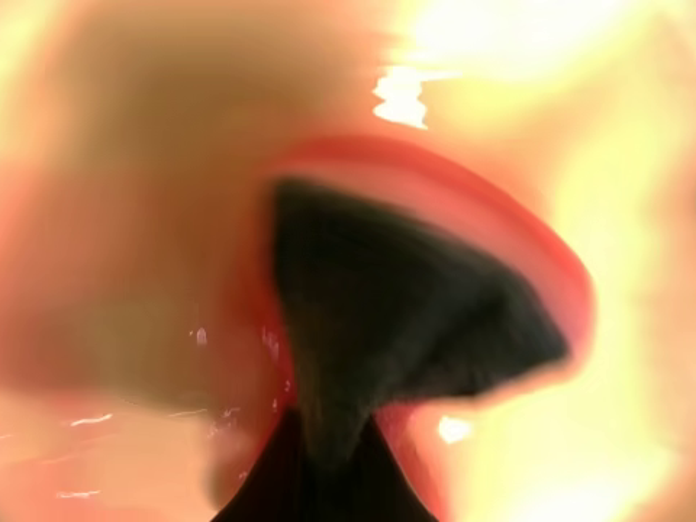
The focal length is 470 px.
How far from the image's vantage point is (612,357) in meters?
0.107

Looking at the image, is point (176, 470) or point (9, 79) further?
point (176, 470)

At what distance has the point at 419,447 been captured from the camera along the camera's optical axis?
111 millimetres

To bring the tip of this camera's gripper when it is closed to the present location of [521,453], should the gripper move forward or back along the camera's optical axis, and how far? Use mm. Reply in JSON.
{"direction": "forward", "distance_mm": 18}

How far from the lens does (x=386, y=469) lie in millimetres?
67

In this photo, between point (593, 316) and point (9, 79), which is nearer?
point (9, 79)

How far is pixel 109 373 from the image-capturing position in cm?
9.7

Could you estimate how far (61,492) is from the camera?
0.104 metres

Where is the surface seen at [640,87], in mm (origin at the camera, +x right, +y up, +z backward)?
(54, 32, -89)

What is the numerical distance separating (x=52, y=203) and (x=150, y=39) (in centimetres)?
3.5

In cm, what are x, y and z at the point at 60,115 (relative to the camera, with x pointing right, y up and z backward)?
(-5.1, 2.6, -8.1)

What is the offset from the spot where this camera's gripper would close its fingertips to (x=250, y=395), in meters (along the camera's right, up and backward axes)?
(-0.015, 0.005, -0.006)

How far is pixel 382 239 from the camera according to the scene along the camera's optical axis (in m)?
0.094

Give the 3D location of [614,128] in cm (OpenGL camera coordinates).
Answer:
(5.0, 2.5, -9.1)

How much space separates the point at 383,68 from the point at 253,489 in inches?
2.80

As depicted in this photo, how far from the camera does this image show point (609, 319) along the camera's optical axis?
10.4 centimetres

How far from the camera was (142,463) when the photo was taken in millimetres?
104

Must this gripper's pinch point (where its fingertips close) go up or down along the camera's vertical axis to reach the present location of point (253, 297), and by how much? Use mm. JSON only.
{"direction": "up", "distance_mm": 27}

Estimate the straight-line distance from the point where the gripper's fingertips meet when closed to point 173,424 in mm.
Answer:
33

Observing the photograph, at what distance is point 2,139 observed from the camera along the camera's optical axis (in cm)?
8.1

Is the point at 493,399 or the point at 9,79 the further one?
the point at 493,399

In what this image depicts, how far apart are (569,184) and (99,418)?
11.0cm

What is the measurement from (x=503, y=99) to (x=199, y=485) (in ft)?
0.344
